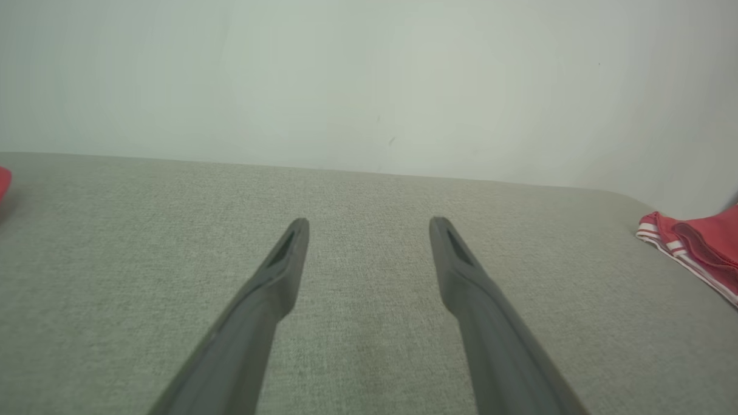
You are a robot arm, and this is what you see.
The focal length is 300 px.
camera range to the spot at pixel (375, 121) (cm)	51.8
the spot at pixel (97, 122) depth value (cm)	41.1
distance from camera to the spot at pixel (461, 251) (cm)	9.1
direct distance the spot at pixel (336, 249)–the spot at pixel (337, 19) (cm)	37.2
